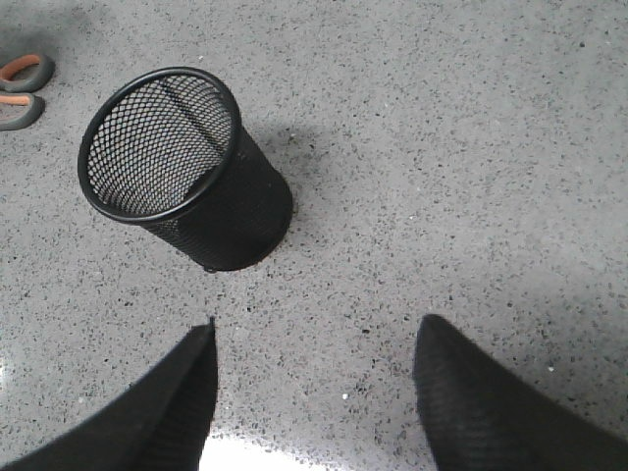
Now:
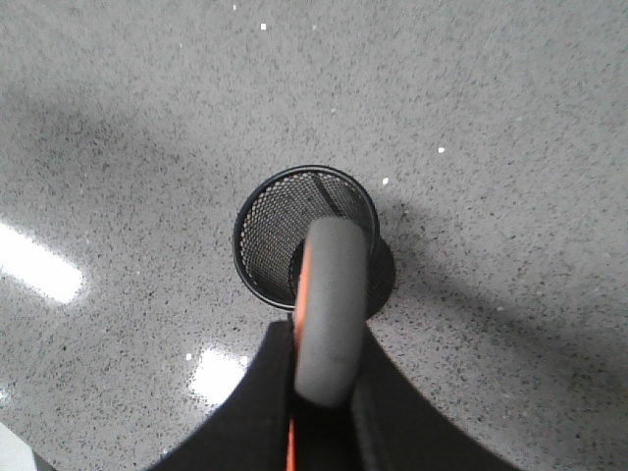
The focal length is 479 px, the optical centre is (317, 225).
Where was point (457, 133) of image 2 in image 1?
[330, 49]
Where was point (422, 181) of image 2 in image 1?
[303, 101]
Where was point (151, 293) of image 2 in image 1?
[26, 291]
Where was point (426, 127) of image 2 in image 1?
[298, 50]
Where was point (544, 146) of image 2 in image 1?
[415, 40]
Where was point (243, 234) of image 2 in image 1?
[92, 162]
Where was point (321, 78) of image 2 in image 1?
[184, 31]
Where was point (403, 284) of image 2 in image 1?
[302, 206]
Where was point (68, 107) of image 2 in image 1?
out of view
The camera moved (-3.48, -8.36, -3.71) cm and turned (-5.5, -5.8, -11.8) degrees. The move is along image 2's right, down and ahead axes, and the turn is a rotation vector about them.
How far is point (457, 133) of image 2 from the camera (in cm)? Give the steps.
Match in image 1: (330, 49)
Lens distortion: small
Without the rotation = (330, 49) rotated by (5.5, 5.8, 11.8) degrees = (423, 4)
Disparity in y = 4 − 133 = -129 px
Pixels from centre = 4 − 225 = -221 px
Depth = (focal length × move down − pixels from centre × move ahead) ÷ disparity = (479 × (-8.36) − (-221) × (-3.71)) ÷ (-129) = (-4004.44 − 819.91) ÷ (-129) = -4824.35 ÷ (-129) = 37.4 cm
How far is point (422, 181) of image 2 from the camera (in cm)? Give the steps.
Match in image 1: (303, 101)
Lens distortion: small
Without the rotation = (303, 101) rotated by (5.5, 5.8, 11.8) degrees = (383, 55)
Disparity in y = 55 − 181 = -126 px
Pixels from centre = 55 − 225 = -170 px
Depth = (focal length × move down − pixels from centre × move ahead) ÷ disparity = (479 × (-8.36) − (-170) × (-3.71)) ÷ (-126) = (-4004.44 − 630.7) ÷ (-126) = -4635.14 ÷ (-126) = 36.8 cm
